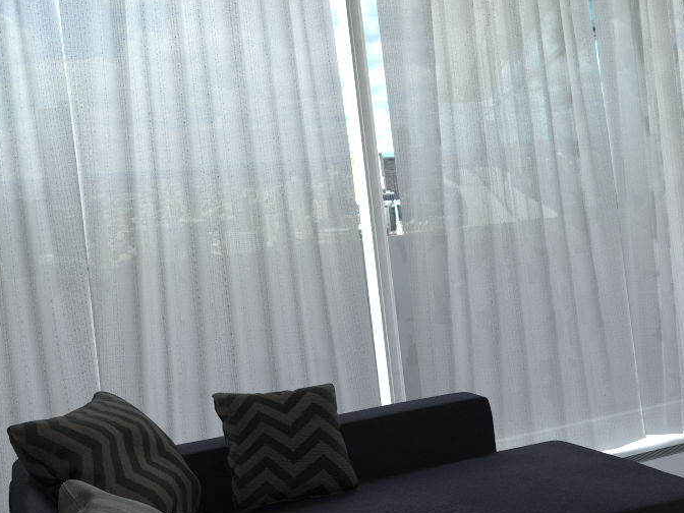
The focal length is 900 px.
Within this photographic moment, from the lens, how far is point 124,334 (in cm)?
350

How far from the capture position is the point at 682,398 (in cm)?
434

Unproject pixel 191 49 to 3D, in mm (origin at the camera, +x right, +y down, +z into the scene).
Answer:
(-606, -837, 3626)

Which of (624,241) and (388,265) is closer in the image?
(388,265)

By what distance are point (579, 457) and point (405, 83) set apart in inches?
68.1

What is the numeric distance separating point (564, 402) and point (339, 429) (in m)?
1.46

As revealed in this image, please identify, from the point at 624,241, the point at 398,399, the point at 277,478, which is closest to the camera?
the point at 277,478

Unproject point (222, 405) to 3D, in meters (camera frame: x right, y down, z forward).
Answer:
(-0.39, 0.48, 2.96)

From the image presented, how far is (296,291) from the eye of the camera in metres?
3.71

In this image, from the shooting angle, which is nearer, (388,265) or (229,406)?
(229,406)

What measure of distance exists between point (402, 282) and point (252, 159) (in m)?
0.92

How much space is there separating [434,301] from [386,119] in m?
0.86

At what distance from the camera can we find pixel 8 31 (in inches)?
133

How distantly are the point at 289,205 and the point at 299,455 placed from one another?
3.96 ft

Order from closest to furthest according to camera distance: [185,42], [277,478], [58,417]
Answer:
[58,417]
[277,478]
[185,42]

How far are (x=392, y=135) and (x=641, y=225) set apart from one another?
1.34 meters

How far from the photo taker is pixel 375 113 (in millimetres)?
4040

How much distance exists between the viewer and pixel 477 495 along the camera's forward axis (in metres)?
2.66

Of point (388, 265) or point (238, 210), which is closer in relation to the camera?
point (238, 210)

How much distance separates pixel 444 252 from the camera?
3.84 metres

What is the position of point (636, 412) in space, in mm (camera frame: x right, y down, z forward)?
(1388, 735, 4217)

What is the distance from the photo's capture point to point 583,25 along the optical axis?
416 centimetres

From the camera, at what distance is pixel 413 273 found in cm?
384
